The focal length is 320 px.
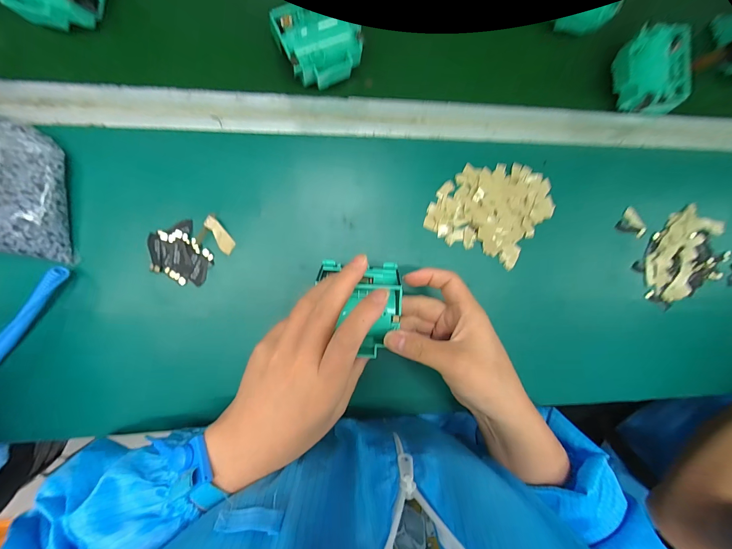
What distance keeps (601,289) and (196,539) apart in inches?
19.62

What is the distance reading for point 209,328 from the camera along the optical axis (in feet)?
1.038

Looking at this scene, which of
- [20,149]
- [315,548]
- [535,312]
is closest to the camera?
[315,548]

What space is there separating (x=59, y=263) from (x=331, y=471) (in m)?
0.307

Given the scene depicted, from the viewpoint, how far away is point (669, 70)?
0.333 meters

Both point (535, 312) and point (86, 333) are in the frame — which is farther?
point (535, 312)

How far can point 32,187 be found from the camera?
0.278 m

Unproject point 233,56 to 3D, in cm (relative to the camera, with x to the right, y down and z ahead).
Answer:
(-22.9, -37.7, 54.6)

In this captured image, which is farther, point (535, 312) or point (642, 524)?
point (535, 312)

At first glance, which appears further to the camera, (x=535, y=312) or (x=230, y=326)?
(x=535, y=312)

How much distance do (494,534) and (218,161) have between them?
0.376 metres

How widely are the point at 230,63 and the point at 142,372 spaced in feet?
1.708

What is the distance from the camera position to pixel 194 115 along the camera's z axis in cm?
31.0

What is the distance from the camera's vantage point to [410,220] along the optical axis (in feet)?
1.106

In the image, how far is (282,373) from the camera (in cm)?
21.7

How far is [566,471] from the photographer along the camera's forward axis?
0.278 m

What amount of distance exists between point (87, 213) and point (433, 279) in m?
0.337

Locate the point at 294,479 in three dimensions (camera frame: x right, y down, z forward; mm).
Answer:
(-51, 145, 223)

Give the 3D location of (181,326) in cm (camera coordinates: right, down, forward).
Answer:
(-18.3, 5.1, 31.3)

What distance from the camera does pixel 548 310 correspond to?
1.737 ft

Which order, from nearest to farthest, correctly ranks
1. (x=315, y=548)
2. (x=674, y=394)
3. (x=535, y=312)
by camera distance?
(x=315, y=548) < (x=674, y=394) < (x=535, y=312)

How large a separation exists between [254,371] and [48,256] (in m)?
0.231

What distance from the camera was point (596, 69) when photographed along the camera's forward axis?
0.357 m
